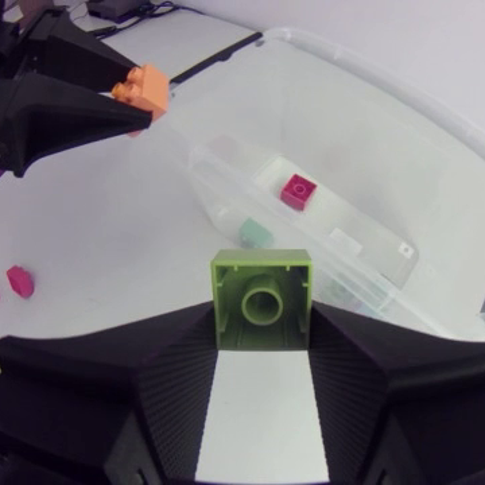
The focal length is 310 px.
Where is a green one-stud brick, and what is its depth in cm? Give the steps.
Position in the image: (262, 276)
Opposite edges: (214, 299), (310, 299)
Size in pixels = 310 − 214 = 96 px
Actual size ≈ 3.0 cm
Depth = focal length × actual size / size in pixels = 310 × 3.0 / 96 = 9.7 cm
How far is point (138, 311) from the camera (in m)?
0.309
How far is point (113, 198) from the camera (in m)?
0.375
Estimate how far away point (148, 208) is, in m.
0.370
